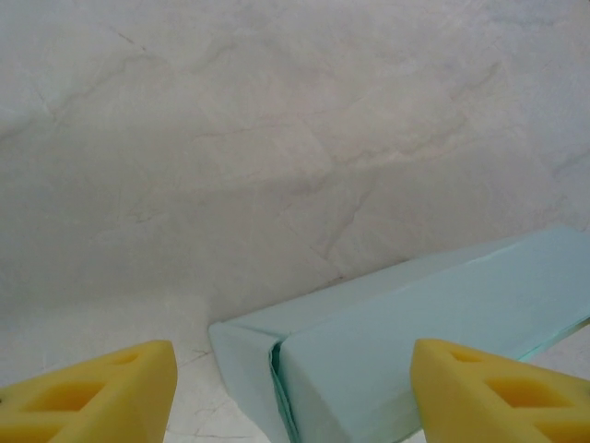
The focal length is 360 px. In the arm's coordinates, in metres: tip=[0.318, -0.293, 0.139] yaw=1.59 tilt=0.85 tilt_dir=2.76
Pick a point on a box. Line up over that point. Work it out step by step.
Box: at (433, 314)
Going straight down, the gripper lands at: (287, 359)
Offset right in the image ~ 0.049 m
Offset up in the image ~ 0.012 m
Image right, in the arm's axes = (cos(yaw), sin(yaw)) = (cos(1.59), sin(1.59)) = (-0.019, 1.000)
Image up, in the arm's axes = (-sin(yaw), cos(yaw)) = (-1.000, -0.019)
Move = offset right * image right + offset up * image up = 0.049 * (-0.019, 1.000) + 0.012 * (-1.000, -0.019) = (-0.013, 0.049) m
New position = tip + move = (0.318, -0.293) + (-0.013, 0.049) = (0.305, -0.244) m
Distance to move = sqrt((-0.013)**2 + 0.049**2) = 0.051 m
Already lined up (within 0.02 m)? 0.051 >= 0.02, so no
